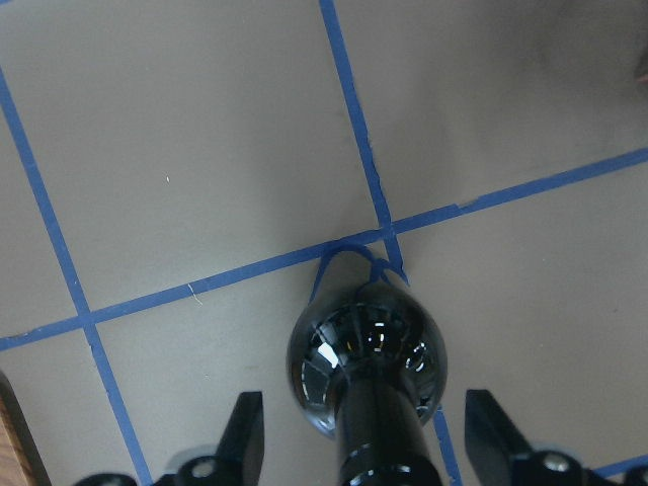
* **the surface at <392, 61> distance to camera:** 33 centimetres
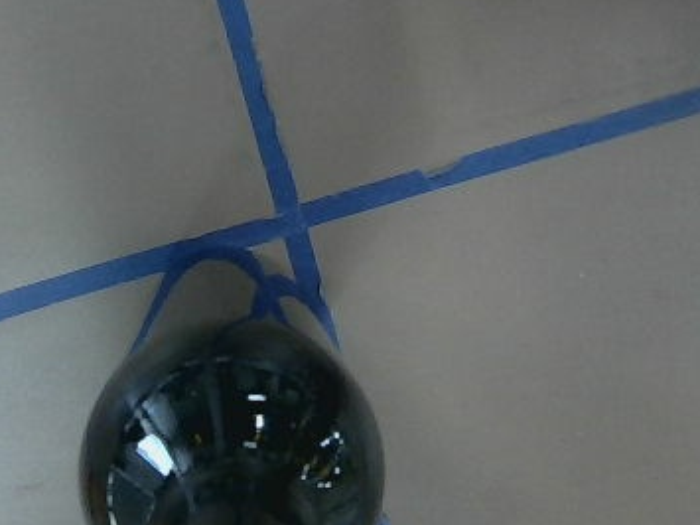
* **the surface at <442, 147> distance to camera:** 36 centimetres
